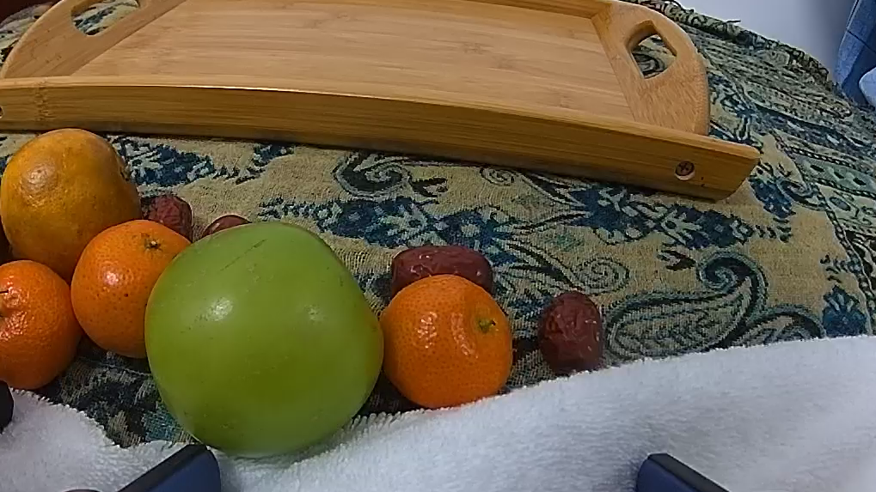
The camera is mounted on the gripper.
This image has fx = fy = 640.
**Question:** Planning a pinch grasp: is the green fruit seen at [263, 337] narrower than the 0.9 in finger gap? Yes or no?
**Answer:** No

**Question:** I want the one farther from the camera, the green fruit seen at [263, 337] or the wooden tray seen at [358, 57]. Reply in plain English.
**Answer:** The wooden tray lies farther out.

